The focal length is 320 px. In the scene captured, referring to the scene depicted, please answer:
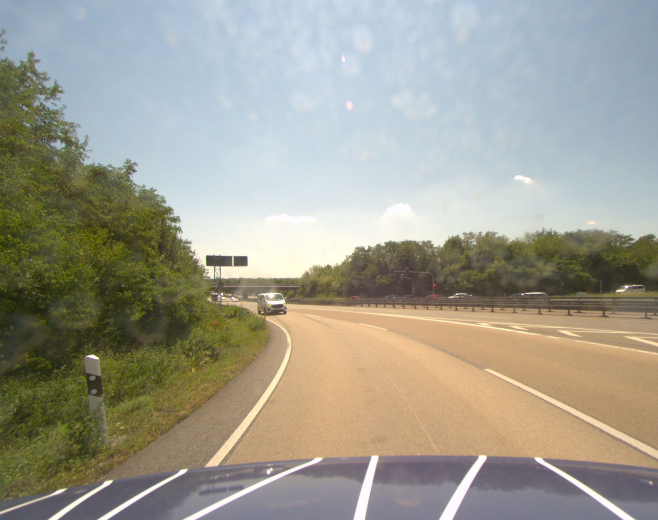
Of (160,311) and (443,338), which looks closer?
(443,338)

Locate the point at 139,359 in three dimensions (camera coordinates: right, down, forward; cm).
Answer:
(-460, 254, 851)

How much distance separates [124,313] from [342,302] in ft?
133

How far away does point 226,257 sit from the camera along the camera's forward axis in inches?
1280

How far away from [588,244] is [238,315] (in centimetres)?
7599

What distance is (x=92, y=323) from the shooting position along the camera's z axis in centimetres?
780

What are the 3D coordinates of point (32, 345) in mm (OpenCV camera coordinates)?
(-5317, 1632, 6591)

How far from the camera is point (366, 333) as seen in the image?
1309 cm

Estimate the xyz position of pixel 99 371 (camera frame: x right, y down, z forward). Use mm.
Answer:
(-4546, 2304, 7037)

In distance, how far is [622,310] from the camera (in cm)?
1522

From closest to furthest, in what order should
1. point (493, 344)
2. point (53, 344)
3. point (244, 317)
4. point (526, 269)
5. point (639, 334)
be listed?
point (53, 344) → point (493, 344) → point (639, 334) → point (244, 317) → point (526, 269)

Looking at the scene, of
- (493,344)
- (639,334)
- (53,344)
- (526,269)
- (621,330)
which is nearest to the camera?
(53,344)

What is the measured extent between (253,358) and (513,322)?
12.5m

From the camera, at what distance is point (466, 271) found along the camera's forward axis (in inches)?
2803

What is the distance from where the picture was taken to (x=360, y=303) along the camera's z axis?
143 ft

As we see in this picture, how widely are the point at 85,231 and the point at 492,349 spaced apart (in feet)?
41.4

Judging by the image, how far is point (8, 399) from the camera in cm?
533

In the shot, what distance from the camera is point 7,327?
6.22m

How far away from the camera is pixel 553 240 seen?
7063cm

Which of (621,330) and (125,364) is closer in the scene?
(125,364)

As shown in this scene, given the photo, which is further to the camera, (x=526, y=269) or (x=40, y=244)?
(x=526, y=269)

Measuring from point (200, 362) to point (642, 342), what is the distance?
12.8 m

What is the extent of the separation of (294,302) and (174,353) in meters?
69.1
